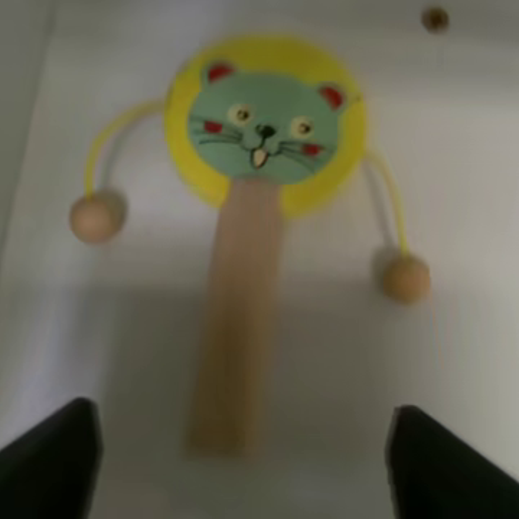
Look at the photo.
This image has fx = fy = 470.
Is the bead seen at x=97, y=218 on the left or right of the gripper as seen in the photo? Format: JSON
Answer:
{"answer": "left"}
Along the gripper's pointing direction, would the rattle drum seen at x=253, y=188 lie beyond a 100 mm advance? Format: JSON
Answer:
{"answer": false}
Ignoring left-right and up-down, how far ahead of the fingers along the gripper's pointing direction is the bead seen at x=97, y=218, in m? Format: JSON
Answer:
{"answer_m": 0.034}
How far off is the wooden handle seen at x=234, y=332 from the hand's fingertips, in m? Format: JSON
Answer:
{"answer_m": 0.019}
